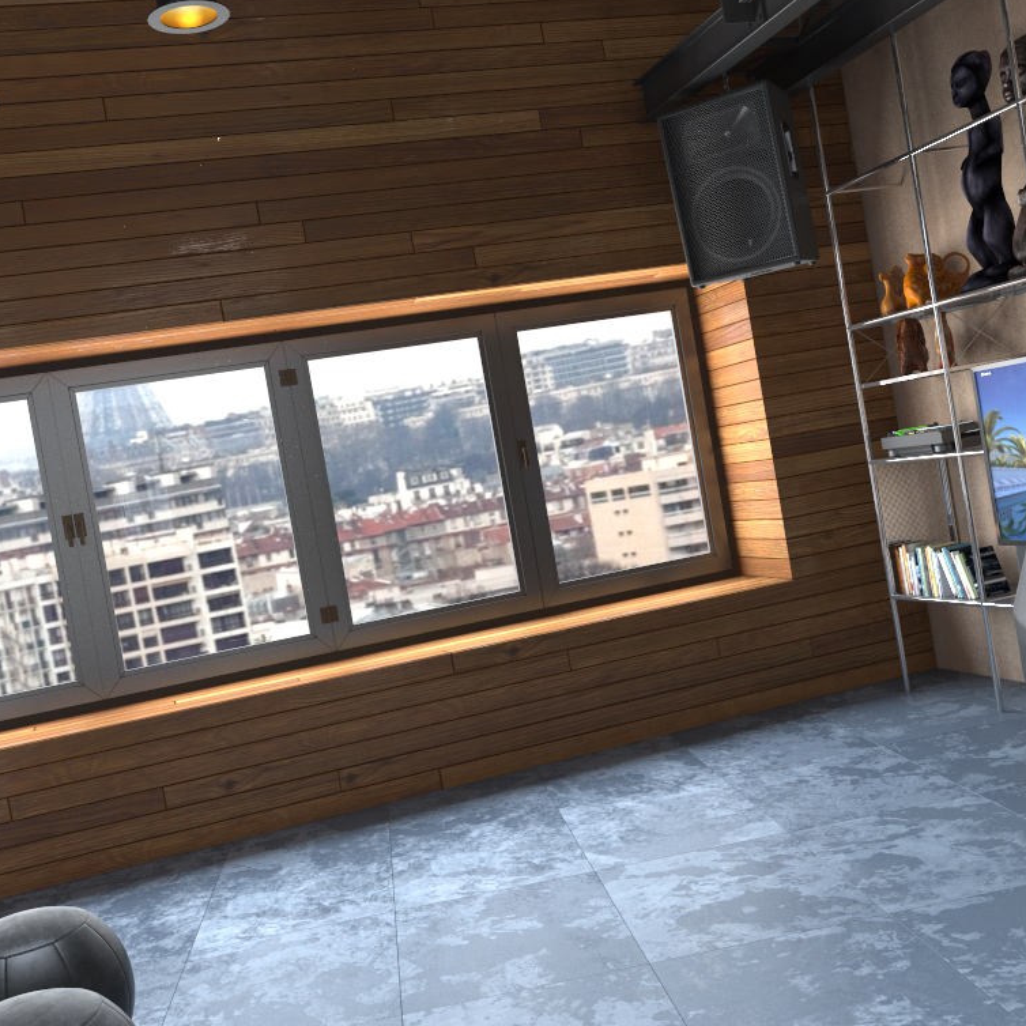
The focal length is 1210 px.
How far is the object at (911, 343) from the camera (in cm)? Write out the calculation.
Opposite edges: (904, 319), (914, 371)
True size ≈ 22.0 cm
Size in the image = √((914 - 904)² + (371 - 319)²) = 53 px
Distance from the camera = focal length · true size / size in the image = 1210 · 22.0 / 53 = 502.3 cm
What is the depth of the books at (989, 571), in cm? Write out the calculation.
Opposite edges: (981, 547), (997, 597)
True size ≈ 20.5 cm
Size in the image = √((997 - 981)² + (597 - 547)²) = 52 px
Distance from the camera = focal length · true size / size in the image = 1210 · 20.5 / 52 = 477.0 cm
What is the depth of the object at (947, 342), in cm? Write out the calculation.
Opposite edges: (941, 312), (954, 365)
True size ≈ 21.3 cm
Size in the image = √((954 - 941)² + (365 - 312)²) = 55 px
Distance from the camera = focal length · true size / size in the image = 1210 · 21.3 / 55 = 468.6 cm
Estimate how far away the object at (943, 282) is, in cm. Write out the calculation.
Opposite edges: (904, 276), (970, 276)
True size ≈ 25.6 cm
Size in the image = 970 - 904 = 66 px
Distance from the camera = focal length · true size / size in the image = 1210 · 25.6 / 66 = 469.3 cm
